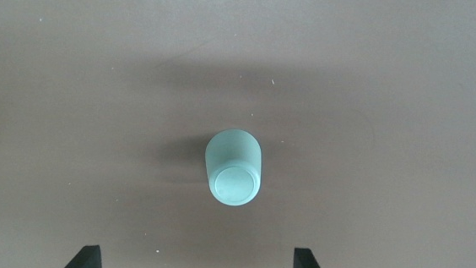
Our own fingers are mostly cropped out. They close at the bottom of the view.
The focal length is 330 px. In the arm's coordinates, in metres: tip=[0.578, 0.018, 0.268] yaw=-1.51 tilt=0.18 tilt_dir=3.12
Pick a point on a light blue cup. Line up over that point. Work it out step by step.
Light blue cup: pixel (232, 151)
Spot straight below the gripper: (214, 121)
Error right in the picture ≈ 0.022 m
Error up in the picture ≈ -0.021 m
Picture right, in the arm's axes = (cos(yaw), sin(yaw)) = (cos(-1.51), sin(-1.51)) = (0.061, -0.998)
Picture up, in the arm's axes = (-sin(yaw), cos(yaw)) = (0.998, 0.061)
Move = error right * picture right + error up * picture up = 0.022 * (0.061, -0.998) + (-0.021) * (0.998, 0.061) = (-0.020, -0.023) m
Goal = tip + move = (0.578, 0.018) + (-0.020, -0.023) = (0.558, -0.005) m
Length of the move = sqrt((-0.020)^2 + (-0.023)^2) = 0.030 m
Lined up already (within 0.02 m)? 0.030 >= 0.02, so no
